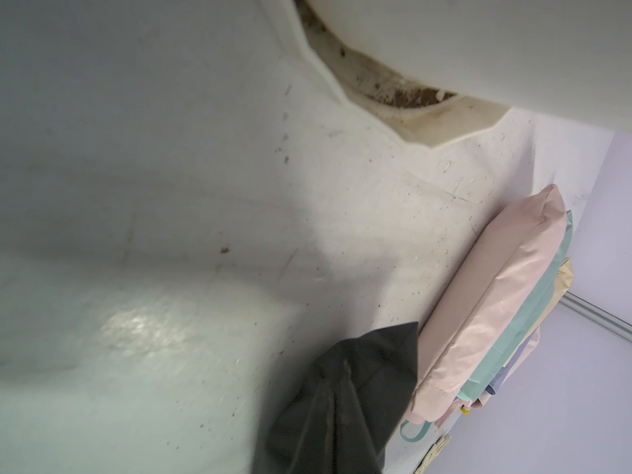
Give me the longest visible dimension of the fabric located at [506, 263]. (in m) A rough figure will do. Return JSON.
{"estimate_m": 0.16}
